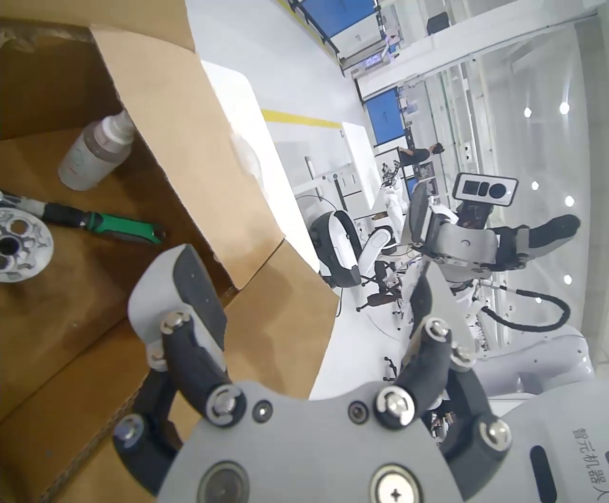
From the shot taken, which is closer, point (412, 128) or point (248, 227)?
point (248, 227)

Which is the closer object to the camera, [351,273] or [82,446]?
[82,446]

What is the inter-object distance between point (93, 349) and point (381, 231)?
1.931 m

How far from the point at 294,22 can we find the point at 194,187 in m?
3.944

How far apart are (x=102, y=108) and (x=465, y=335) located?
0.373 metres

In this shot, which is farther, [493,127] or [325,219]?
[493,127]

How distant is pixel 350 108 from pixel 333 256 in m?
3.877

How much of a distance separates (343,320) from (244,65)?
8.393ft

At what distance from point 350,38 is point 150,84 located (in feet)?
16.989

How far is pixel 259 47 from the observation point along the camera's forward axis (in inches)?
78.59

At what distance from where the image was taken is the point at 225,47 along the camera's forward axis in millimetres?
1581

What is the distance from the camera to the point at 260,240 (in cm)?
26.3

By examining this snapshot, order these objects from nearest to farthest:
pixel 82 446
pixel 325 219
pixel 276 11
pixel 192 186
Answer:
1. pixel 82 446
2. pixel 192 186
3. pixel 325 219
4. pixel 276 11

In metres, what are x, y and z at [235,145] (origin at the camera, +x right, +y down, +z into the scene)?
(-0.085, -0.122, 0.257)

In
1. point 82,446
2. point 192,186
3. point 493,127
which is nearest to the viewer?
point 82,446

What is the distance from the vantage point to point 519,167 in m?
4.758

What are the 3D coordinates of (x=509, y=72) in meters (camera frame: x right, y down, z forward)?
(4.050, -3.650, 4.159)

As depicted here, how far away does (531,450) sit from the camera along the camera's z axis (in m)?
0.256

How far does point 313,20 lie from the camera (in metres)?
3.162

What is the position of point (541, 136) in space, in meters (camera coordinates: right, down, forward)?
(4.467, -2.224, 3.998)

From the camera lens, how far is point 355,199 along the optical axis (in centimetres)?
320.1

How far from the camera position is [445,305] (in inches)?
3.77

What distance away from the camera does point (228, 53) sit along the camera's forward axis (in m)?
1.597
